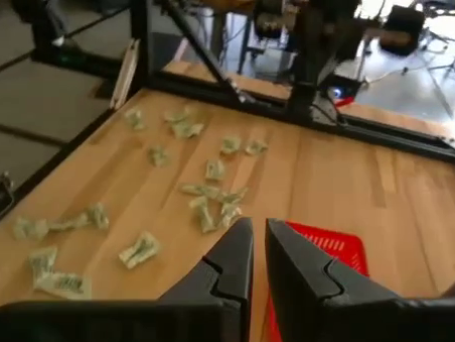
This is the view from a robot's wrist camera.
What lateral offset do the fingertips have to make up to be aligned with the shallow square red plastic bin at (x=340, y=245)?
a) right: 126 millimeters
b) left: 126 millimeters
a
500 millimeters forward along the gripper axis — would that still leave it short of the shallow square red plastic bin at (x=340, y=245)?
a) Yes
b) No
b
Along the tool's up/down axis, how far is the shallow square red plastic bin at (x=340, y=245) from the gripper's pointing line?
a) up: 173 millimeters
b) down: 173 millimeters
b
